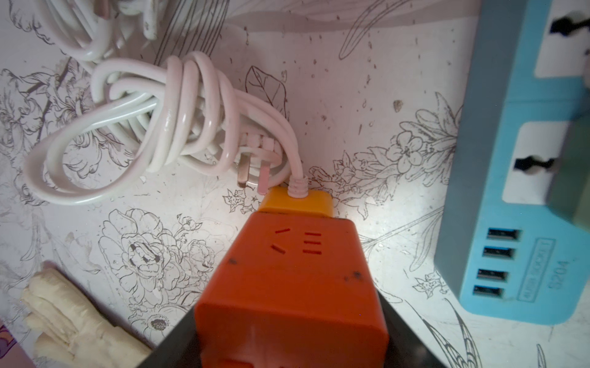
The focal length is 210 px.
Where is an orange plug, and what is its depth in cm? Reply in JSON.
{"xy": [287, 308], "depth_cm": 6.5}
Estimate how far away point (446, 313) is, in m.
0.149
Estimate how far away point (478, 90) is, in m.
0.103
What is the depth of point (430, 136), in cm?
12.3
